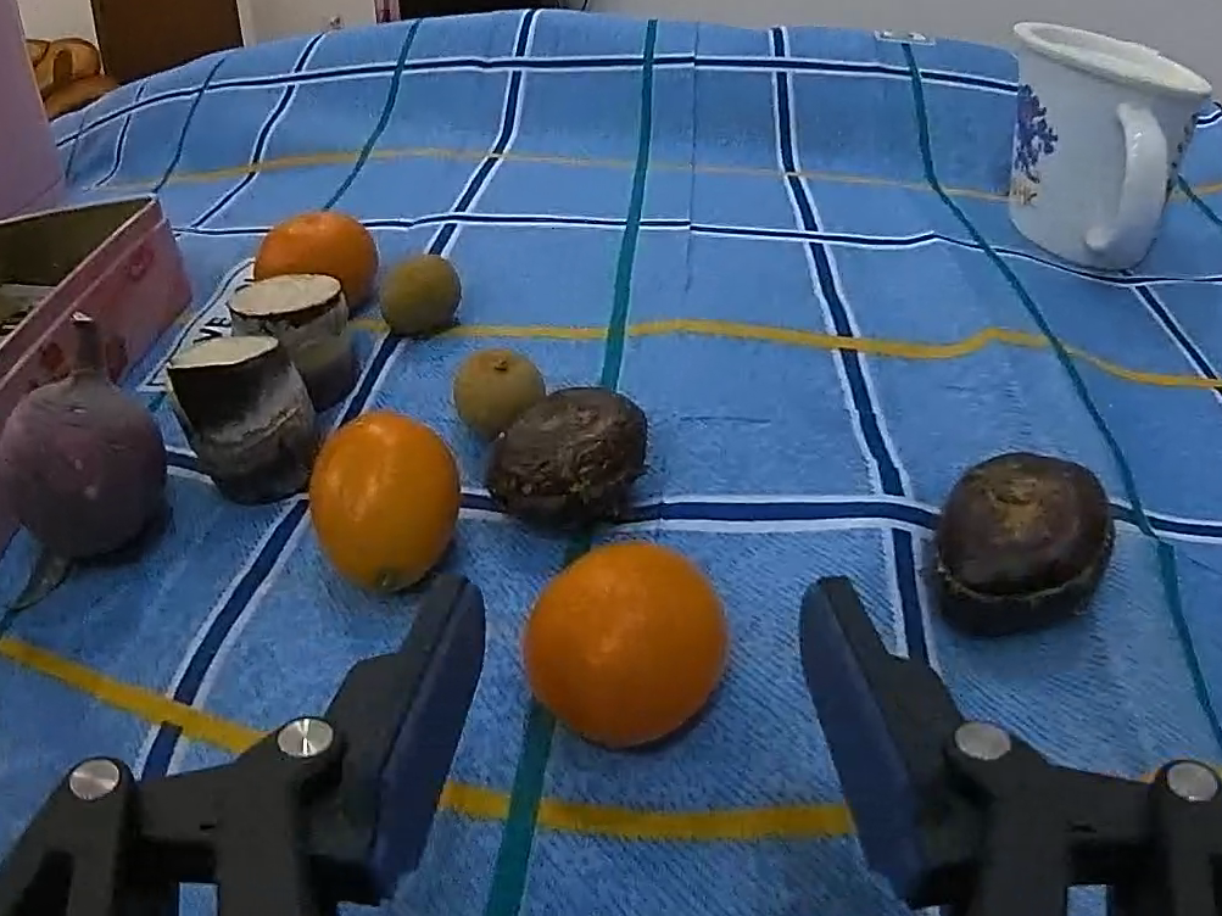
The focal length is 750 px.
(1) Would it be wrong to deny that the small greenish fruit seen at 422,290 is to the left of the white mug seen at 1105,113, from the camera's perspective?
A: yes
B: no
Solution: A: yes
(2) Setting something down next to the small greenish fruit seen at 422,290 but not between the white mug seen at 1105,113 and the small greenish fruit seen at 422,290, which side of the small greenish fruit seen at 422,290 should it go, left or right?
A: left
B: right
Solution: A: left
